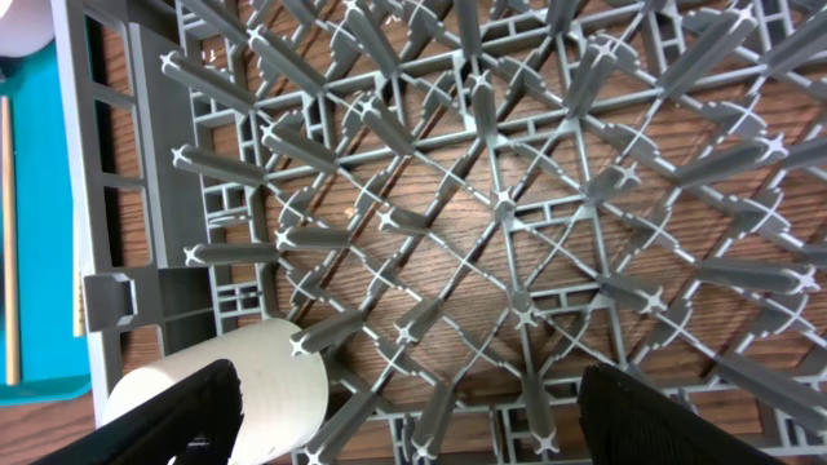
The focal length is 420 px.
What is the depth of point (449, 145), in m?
0.277
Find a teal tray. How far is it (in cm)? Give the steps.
Location: (56, 379)
Endpoints: (45, 48), (45, 401)
Size in the image = 401 − 48 = 353 px
Physical size ≈ 29.0 cm
Depth = focal length × physical size ÷ size in the image = 420 × 29.0 ÷ 353 = 34.5 cm
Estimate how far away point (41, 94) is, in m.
0.352
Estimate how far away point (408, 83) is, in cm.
28.2
